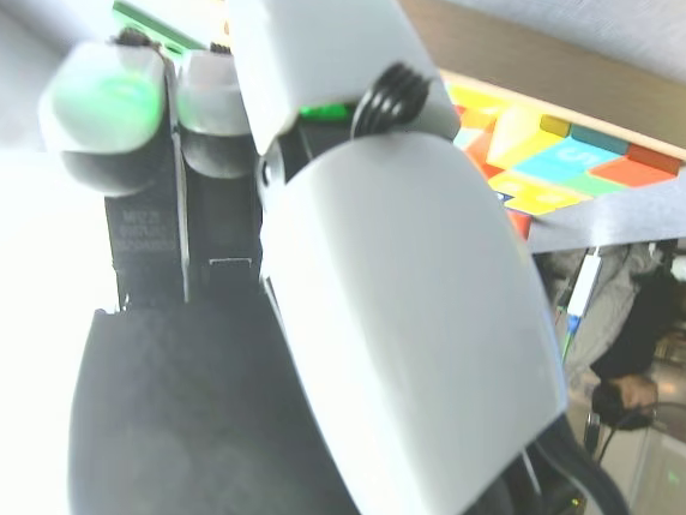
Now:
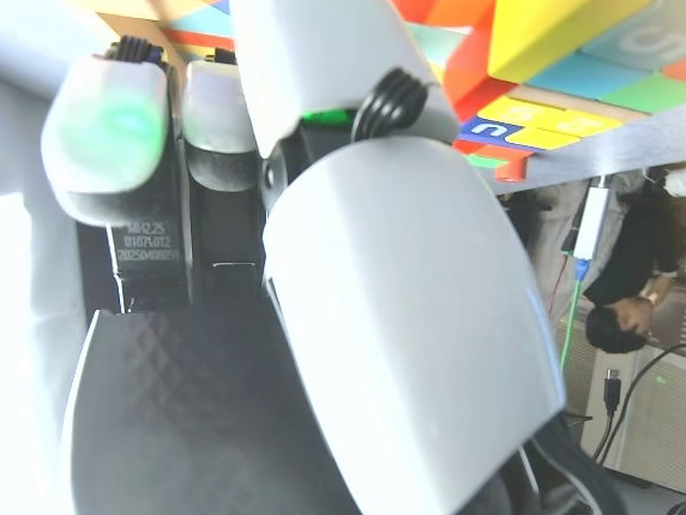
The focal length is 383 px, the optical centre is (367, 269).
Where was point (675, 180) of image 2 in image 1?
[681, 265]
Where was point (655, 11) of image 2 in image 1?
[569, 141]
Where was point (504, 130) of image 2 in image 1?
[502, 196]
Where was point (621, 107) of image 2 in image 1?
[574, 189]
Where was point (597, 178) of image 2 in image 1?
[593, 248]
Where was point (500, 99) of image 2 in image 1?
[496, 176]
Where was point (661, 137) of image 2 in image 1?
[634, 217]
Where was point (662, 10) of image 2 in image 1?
[573, 141]
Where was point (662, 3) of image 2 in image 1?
[572, 137]
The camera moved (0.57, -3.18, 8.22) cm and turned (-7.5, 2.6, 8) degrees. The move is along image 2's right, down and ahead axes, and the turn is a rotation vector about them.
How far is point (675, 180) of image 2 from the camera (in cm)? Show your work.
Match in image 1: (681, 265)
Lens distortion: too large to triangulate
Depth by eye ≈ 83.3 cm
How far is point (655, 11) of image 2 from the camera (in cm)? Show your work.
Match in image 1: (569, 141)
Lens distortion: too large to triangulate
Depth by eye ≈ 8.9 cm
